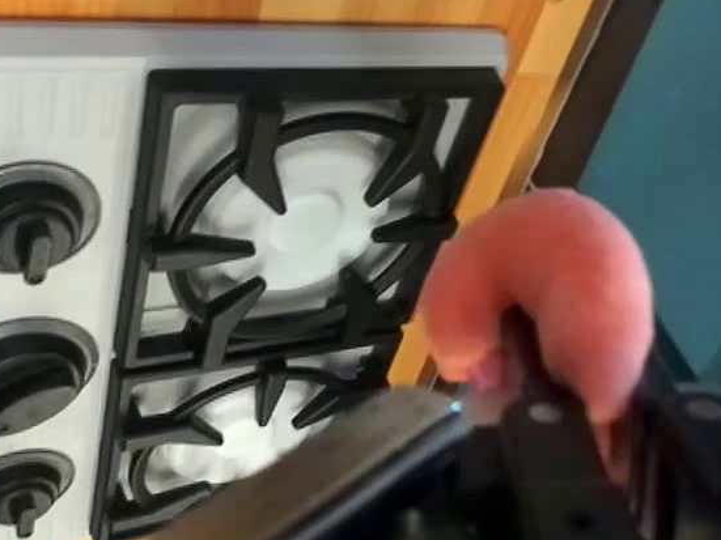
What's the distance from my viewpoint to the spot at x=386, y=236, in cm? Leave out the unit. 39.3
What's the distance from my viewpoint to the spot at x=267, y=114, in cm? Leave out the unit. 31.7
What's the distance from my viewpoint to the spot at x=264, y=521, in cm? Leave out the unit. 10.2
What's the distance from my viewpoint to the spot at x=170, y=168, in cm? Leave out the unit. 33.1
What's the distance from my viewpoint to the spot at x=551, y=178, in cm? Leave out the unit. 41.7
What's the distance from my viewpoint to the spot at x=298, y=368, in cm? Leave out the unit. 43.6
